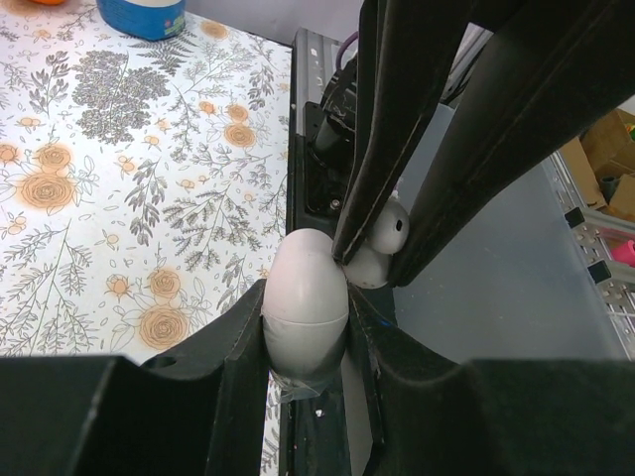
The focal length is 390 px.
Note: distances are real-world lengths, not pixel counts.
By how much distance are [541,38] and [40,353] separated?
1.167ft

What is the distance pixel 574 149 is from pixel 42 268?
7.273 feet

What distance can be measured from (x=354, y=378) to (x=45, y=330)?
0.994 feet

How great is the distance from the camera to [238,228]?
0.42 m

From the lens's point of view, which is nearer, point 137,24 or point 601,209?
point 137,24

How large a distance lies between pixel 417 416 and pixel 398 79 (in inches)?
2.27

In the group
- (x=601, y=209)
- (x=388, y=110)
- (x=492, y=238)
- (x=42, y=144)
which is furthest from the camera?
(x=601, y=209)

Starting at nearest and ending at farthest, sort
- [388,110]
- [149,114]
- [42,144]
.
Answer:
1. [388,110]
2. [42,144]
3. [149,114]

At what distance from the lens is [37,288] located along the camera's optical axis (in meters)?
0.32

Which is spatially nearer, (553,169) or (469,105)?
(469,105)

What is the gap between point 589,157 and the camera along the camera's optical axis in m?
1.86

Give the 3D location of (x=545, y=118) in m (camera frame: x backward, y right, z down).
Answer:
(-0.070, 0.043, -0.022)

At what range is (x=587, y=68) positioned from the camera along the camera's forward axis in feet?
0.21

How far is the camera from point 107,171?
39.5 centimetres

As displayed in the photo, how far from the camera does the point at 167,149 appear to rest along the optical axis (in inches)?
17.19

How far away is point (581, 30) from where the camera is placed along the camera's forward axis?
6.0cm

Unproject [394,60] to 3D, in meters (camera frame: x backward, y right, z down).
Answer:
(-0.071, 0.015, -0.033)

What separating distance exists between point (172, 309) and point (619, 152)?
208.4 cm

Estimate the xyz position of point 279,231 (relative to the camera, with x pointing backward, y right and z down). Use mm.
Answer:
(-435, -34, -11)

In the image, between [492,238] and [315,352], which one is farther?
[492,238]

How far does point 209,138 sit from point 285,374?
1.355 feet

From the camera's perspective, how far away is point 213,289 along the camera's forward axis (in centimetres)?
37.2

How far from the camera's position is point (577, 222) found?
2.188 ft
